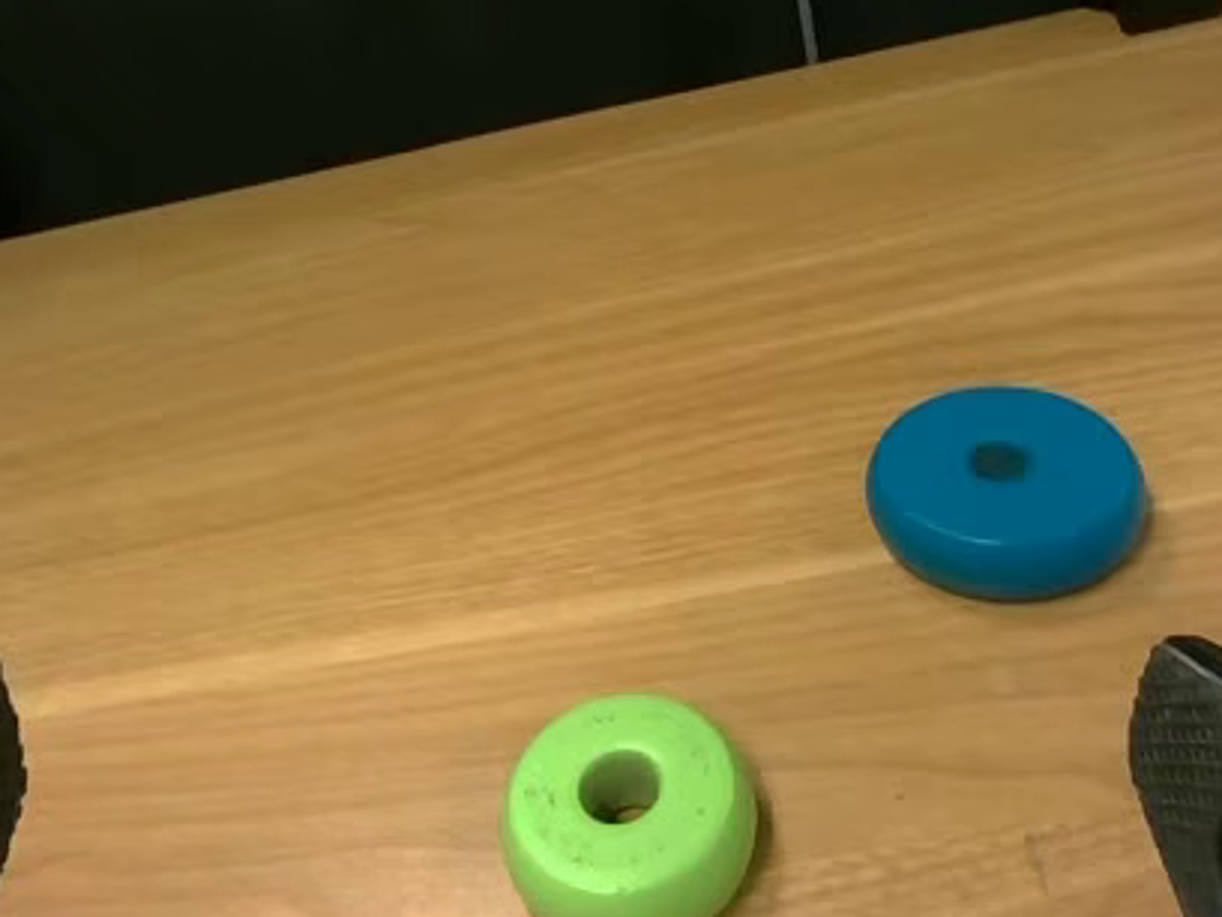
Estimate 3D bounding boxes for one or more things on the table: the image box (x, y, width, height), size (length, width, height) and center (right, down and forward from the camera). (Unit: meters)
1. blue ring: [866, 387, 281, 212], [0.063, 0.058, 0.020], [0.097, 0.011, 0.305] m

